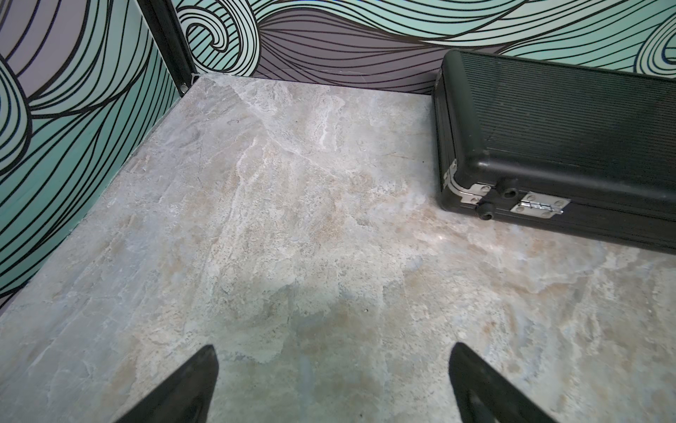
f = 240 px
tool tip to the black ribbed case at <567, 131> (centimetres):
26.0
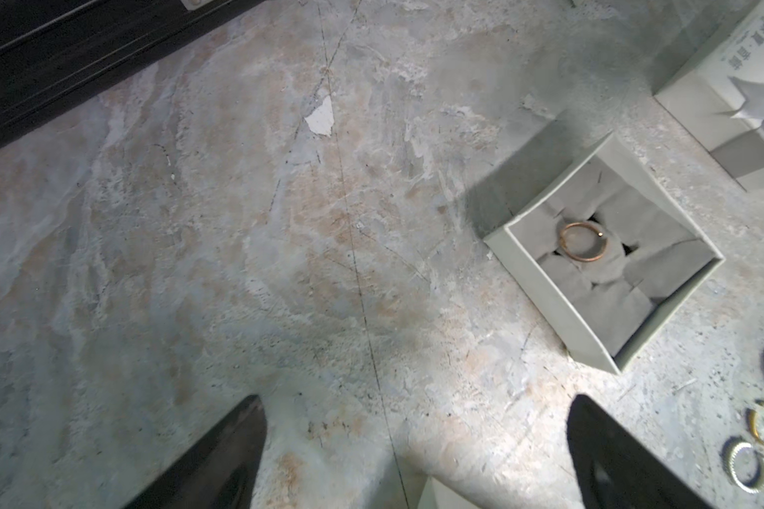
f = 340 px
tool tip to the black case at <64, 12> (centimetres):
19.4
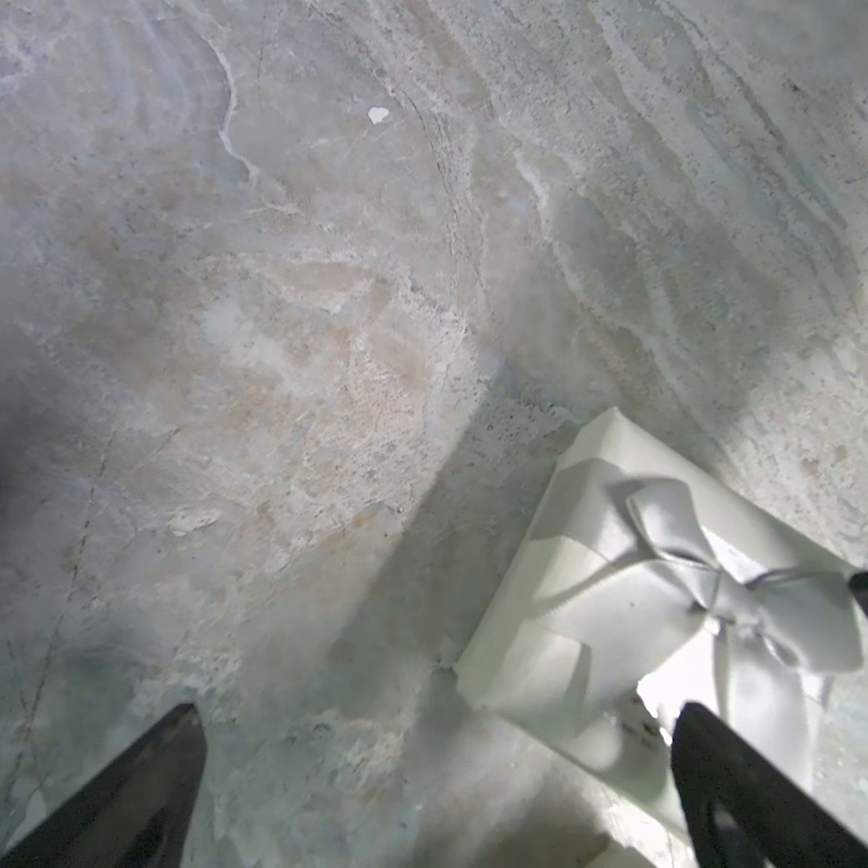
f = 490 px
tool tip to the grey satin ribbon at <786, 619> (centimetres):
7.6
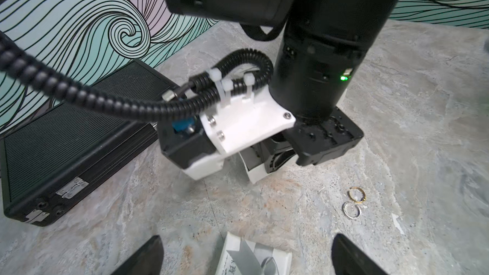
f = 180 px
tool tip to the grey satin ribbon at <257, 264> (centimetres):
11.6
